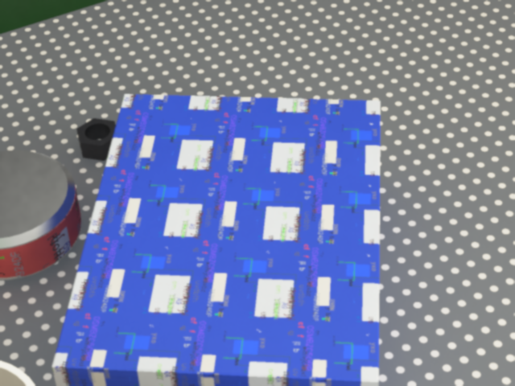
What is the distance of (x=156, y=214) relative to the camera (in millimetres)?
621

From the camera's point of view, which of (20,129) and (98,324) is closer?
(98,324)

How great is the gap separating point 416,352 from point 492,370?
4.2 cm

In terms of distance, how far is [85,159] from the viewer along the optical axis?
75.1 centimetres

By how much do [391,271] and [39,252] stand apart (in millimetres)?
207

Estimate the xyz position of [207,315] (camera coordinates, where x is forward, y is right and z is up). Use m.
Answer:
(0.567, -0.025, -0.061)

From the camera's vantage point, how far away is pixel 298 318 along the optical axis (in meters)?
0.564

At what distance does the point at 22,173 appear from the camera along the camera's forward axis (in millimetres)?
690

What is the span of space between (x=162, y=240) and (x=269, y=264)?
0.060m

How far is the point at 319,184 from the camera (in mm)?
634

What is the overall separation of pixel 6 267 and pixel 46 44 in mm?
240

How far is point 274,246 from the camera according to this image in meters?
0.600

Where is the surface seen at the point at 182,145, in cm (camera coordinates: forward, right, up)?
(66.1, -4.4, 2.7)

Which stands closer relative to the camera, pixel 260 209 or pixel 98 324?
pixel 98 324

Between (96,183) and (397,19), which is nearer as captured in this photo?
(96,183)

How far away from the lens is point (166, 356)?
1.801ft

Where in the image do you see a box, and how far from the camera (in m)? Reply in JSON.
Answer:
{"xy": [231, 247], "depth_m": 0.601}

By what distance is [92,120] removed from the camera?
2.489ft
